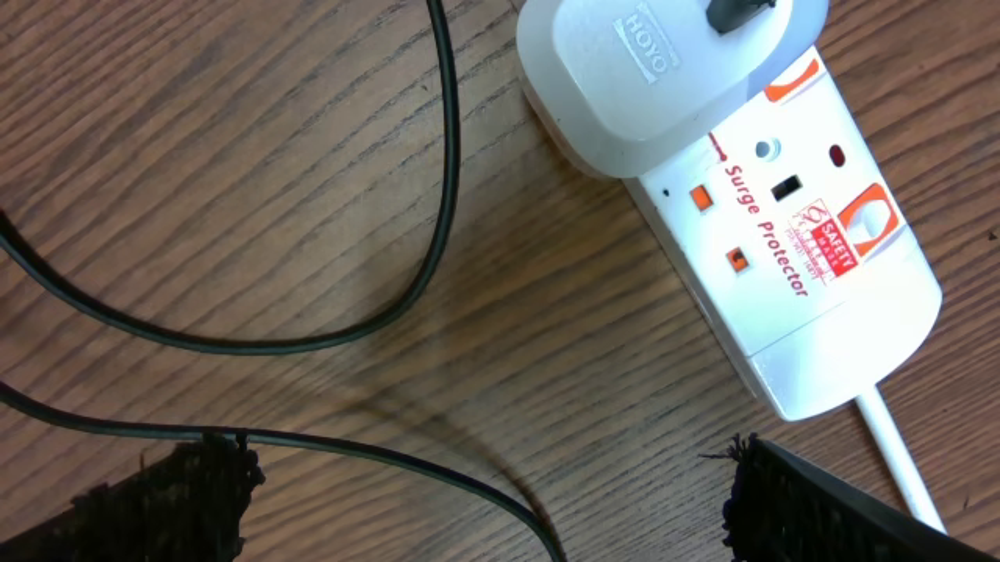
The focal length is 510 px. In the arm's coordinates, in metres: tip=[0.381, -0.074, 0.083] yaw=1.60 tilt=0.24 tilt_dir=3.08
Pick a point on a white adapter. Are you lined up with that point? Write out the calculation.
White adapter: pixel (689, 110)
Going straight down, the gripper lands at: (491, 327)
Error right in the image ~ 0.044 m
Error up in the image ~ 0.068 m
Image right, in the arm's axes = (cos(yaw), sin(yaw)) = (cos(1.60), sin(1.60)) = (-0.029, 1.000)
Image up, in the arm's axes = (-sin(yaw), cos(yaw)) = (-1.000, -0.029)
Move = error right * image right + error up * image up = 0.044 * (-0.029, 1.000) + 0.068 * (-1.000, -0.029) = (-0.069, 0.042) m
Target = tip + move = (0.381, -0.074) + (-0.069, 0.042) = (0.312, -0.032) m
Distance to move = sqrt((-0.069)**2 + 0.042**2) = 0.081 m
Lined up (within 0.02 m)? 0.081 >= 0.02, so no
